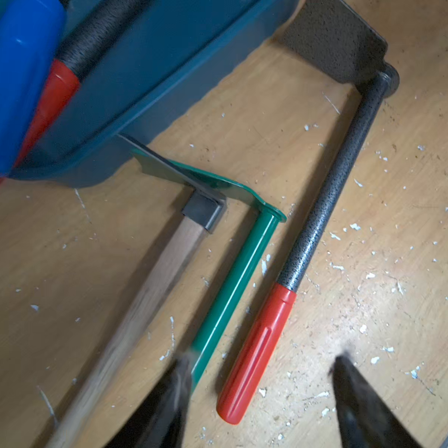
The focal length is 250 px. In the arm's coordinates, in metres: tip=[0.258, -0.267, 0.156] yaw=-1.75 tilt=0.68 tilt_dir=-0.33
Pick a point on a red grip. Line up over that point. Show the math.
Red grip: pixel (258, 352)
Where the gripper would land: (234, 315)
Error right in the picture ≈ 0.019 m
Error up in the picture ≈ -0.026 m
Picture right, in the arm's axes = (cos(yaw), sin(yaw)) = (cos(-1.75), sin(-1.75)) = (-0.178, -0.984)
Picture up, in the arm's axes = (-sin(yaw), cos(yaw)) = (0.984, -0.178)
Move = error right · picture right + error up · picture up = 0.019 · (-0.178, -0.984) + (-0.026) · (0.984, -0.178) = (-0.029, -0.014) m
Target = tip + move = (0.258, -0.267) + (-0.029, -0.014) = (0.229, -0.281) m
Distance to move = √((-0.029)² + (-0.014)²) = 0.032 m
Lined up before the move (within 0.02 m)? 0.032 ≥ 0.02, so no
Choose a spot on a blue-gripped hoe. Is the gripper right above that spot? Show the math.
Blue-gripped hoe: pixel (6, 84)
Where the gripper would land: (234, 315)
Error right in the picture ≈ -0.133 m
Error up in the picture ≈ 0.129 m
Picture right, in the arm's axes = (cos(yaw), sin(yaw)) = (cos(-1.75), sin(-1.75)) = (-0.178, -0.984)
Picture up, in the arm's axes = (-sin(yaw), cos(yaw)) = (0.984, -0.178)
Move = error right · picture right + error up · picture up = -0.133 · (-0.178, -0.984) + 0.129 · (0.984, -0.178) = (0.151, 0.108) m
Target = tip + move = (0.258, -0.267) + (0.151, 0.108) = (0.409, -0.159) m
Distance to move = √(0.151² + 0.108²) = 0.186 m
Lined up (within 0.02 m)? 0.186 ≥ 0.02, so no
